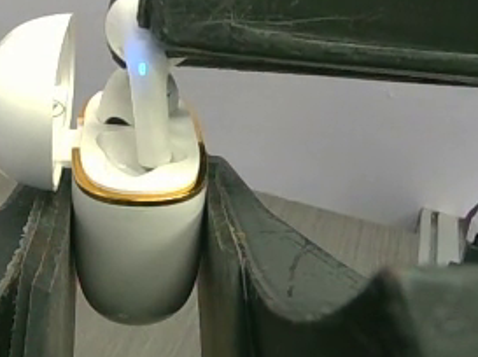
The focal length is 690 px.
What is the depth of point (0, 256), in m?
0.089
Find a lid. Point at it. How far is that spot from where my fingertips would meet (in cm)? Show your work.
Where the fingertips would meet: at (138, 170), depth: about 14.9 cm
Lid: at (21, 100), depth: about 10.7 cm
Ahead = object depth - fingertip depth = 10.7 - 14.9 = -4.2 cm
Right of the fingertips: about -1.7 cm
Down from the fingertips: about -1.6 cm
Straight-line distance = sqrt(ahead^2 + right^2 + down^2) = sqrt((-4.2)^2 + (-1.7)^2 + (-1.6)^2) = 4.8 cm
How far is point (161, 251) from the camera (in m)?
0.108
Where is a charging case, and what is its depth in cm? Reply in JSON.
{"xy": [139, 249], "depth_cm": 10.7}
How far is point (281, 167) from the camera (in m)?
0.839
